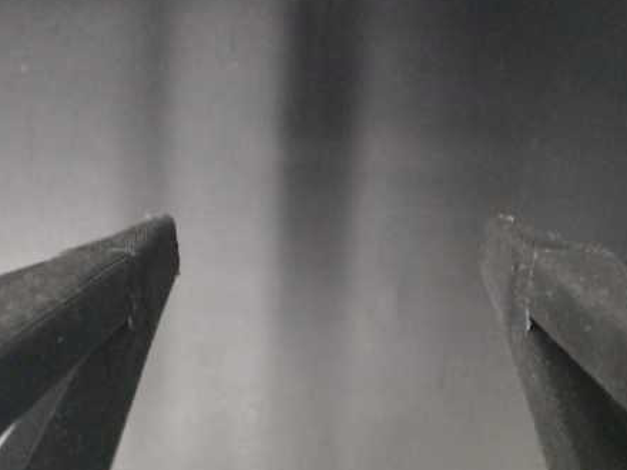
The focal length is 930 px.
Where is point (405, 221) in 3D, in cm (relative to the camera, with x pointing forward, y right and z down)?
(38.9, 3.9, -0.6)

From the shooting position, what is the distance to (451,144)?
0.375 m

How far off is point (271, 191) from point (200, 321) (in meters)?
0.070

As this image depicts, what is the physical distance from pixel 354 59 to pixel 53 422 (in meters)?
0.262

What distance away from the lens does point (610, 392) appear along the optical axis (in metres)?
0.103

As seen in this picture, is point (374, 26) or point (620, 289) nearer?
point (620, 289)

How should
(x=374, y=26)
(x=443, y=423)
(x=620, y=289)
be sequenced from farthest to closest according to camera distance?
(x=443, y=423) → (x=374, y=26) → (x=620, y=289)

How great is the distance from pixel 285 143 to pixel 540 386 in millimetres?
259

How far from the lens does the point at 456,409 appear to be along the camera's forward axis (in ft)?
1.387

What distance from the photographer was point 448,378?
417 mm

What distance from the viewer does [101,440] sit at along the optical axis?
0.125 m

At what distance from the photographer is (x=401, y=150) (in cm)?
37.7

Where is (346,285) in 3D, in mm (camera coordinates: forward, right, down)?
(402, 15, 22)

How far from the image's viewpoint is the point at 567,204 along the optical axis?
38.2cm

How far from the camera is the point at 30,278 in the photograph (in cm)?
11.7

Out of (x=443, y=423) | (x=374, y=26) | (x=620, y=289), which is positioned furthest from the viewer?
(x=443, y=423)

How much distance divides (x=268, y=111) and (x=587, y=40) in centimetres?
12.8

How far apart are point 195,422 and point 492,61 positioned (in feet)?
0.694

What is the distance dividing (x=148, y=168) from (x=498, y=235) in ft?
0.852

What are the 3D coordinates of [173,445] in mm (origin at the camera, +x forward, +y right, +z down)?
(439, -66, 99)

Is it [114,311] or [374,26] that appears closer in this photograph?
[114,311]

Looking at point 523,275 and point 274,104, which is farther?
point 274,104

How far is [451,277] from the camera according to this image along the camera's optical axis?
0.398 meters
